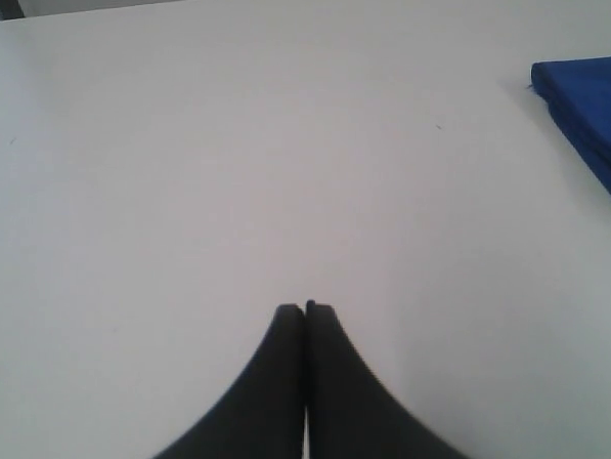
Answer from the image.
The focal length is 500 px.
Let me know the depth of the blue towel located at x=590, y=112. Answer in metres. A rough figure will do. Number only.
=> 0.37
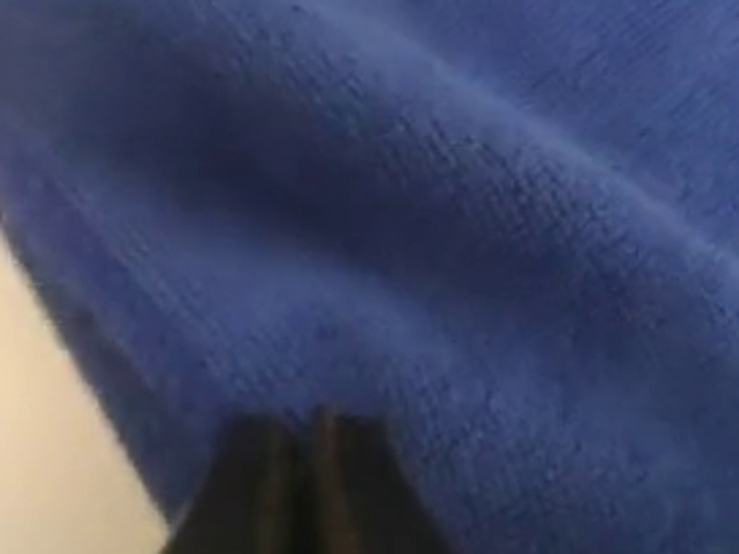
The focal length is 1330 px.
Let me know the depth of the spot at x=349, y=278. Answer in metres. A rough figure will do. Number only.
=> 0.13
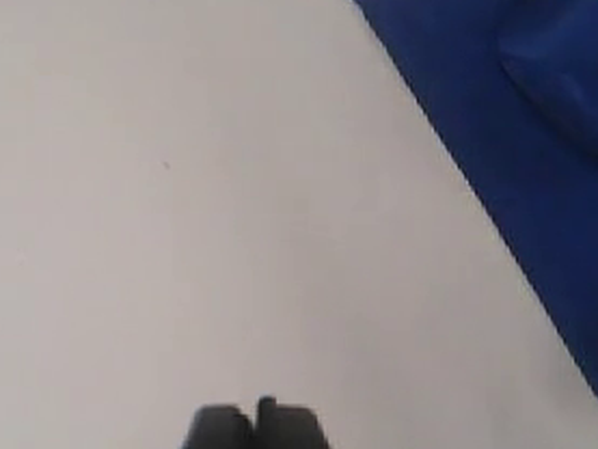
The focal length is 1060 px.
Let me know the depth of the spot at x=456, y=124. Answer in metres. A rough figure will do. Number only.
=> 0.53
